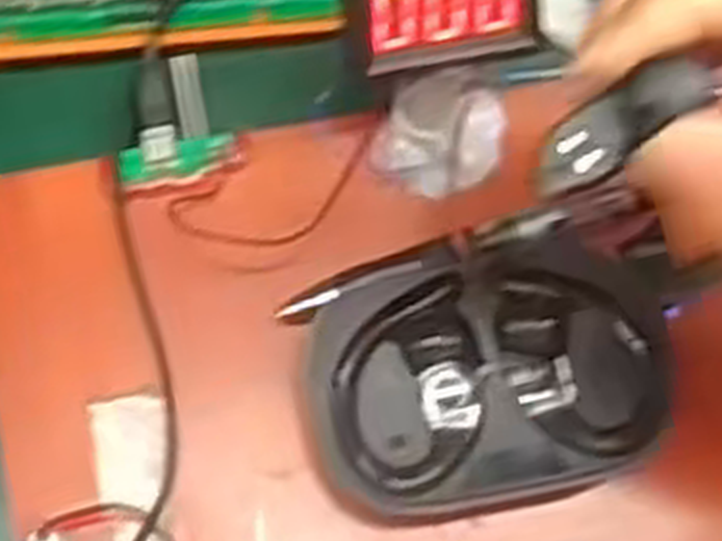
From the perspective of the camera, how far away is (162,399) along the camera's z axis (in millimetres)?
375

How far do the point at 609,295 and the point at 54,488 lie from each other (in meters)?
0.146

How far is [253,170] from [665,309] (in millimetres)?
112

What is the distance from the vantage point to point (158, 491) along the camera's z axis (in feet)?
1.212

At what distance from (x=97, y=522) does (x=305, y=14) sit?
146mm

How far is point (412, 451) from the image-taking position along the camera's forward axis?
0.353 meters

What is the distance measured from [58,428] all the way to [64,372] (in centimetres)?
1.4

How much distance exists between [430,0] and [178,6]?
0.079 meters

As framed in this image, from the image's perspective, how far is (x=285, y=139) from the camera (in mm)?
393

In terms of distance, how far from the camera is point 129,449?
14.68 inches

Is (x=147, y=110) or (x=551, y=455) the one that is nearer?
(x=551, y=455)

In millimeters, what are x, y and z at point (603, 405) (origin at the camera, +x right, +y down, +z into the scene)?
(58, 32, 358)

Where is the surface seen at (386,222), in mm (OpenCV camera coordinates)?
(7, -13, 393)

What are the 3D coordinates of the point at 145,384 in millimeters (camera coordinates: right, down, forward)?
(-55, 29, 377)

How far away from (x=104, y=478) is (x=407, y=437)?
7.8cm

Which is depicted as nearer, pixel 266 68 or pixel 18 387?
pixel 18 387

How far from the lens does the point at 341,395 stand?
0.355m

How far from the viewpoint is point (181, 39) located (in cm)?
40.1

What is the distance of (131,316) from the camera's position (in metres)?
0.379

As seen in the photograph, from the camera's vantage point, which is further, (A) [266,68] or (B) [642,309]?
(A) [266,68]

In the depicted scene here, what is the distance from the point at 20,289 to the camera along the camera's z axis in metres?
0.382
